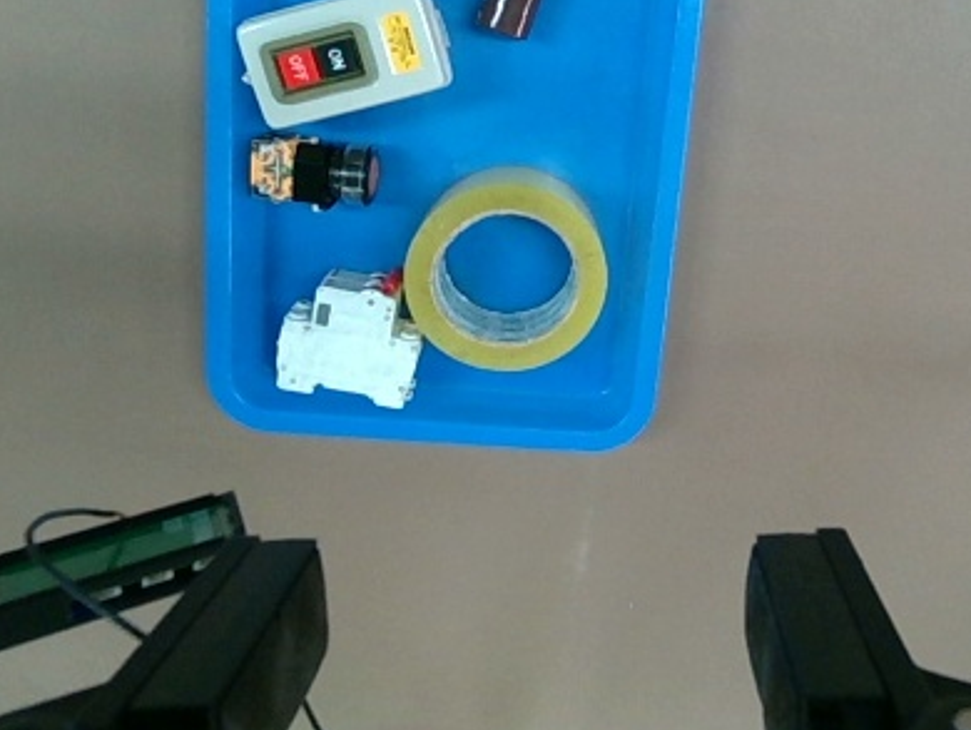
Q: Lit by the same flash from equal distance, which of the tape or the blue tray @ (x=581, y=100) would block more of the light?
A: the blue tray
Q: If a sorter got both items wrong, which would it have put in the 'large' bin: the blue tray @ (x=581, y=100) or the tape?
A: the tape
